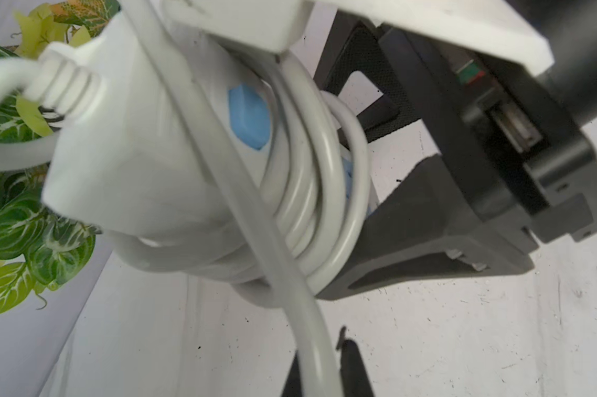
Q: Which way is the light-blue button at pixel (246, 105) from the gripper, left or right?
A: Left.
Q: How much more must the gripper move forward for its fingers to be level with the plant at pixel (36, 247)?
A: Approx. 17.0 cm.
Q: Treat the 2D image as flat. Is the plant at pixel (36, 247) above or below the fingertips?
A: Above.
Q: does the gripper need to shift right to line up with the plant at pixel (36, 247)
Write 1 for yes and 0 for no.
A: 0
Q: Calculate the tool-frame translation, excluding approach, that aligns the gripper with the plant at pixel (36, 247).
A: Left: 24.5 cm, then down: 10.5 cm.
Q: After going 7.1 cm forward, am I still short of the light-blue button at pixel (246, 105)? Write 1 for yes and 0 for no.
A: 0
